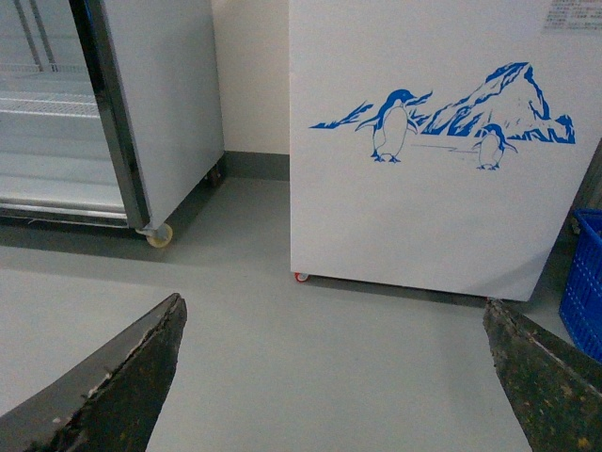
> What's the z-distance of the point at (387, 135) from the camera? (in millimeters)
About 628 mm
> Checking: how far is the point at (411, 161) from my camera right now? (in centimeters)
About 64.3 cm
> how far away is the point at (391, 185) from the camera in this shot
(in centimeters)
About 67.6 cm
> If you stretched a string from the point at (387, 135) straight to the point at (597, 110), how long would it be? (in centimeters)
About 30.4 cm
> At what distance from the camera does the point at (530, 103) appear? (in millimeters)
About 560 mm
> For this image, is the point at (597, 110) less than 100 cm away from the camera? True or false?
True
